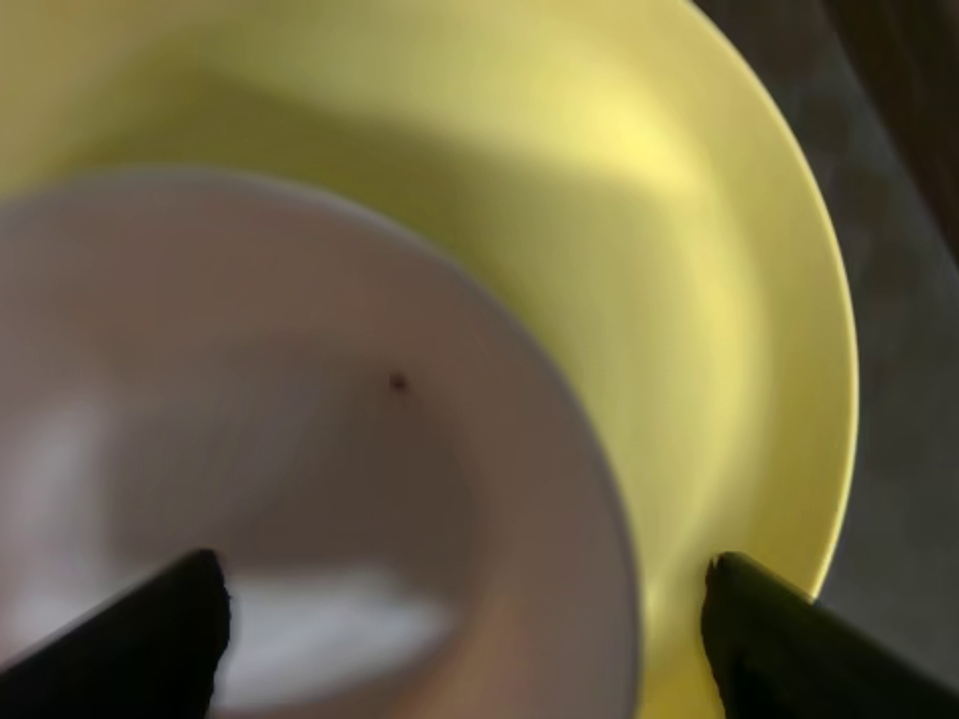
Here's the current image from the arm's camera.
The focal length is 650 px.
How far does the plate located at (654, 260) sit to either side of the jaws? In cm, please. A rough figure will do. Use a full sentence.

The left/right displacement of the plate located at (654, 260) relative to the tool tip is 4 centimetres to the right.

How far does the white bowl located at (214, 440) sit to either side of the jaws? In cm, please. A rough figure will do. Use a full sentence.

The left/right displacement of the white bowl located at (214, 440) relative to the tool tip is 4 centimetres to the left.

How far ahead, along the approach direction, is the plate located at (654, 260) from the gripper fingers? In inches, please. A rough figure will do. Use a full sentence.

The axial distance from the jaws to the plate located at (654, 260) is 2 inches.

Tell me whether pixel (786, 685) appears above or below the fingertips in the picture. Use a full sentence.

Pixel (786, 685) appears below the fingertips in the picture.

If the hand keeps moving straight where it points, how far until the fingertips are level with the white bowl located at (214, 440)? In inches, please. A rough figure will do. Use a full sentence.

The fingertips would draw even with the white bowl located at (214, 440) after a forward move of 1 inch.

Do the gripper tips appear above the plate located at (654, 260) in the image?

No.

